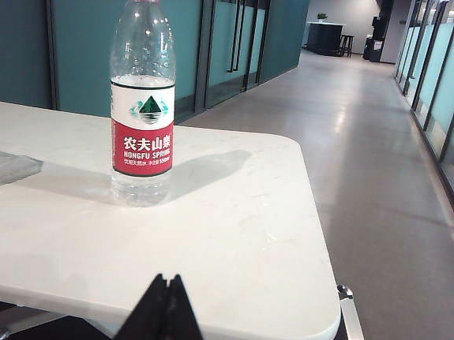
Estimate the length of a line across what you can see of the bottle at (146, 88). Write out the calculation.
Real span: about 6.1 cm
Edge pixels: (110, 88), (174, 88)
Apparent span = 174 - 110 = 64 px
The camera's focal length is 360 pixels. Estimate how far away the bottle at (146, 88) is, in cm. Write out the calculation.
Distance = focal length * real span / apparent span = 360 * 6.1 / 64 = 34.3 cm
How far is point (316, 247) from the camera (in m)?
0.338
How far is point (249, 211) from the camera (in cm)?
39.3
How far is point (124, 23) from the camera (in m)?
0.333
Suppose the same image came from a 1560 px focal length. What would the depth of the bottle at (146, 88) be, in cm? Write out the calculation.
Distance = focal length * real span / apparent span = 1560 * 6.1 / 64 = 148.7 cm
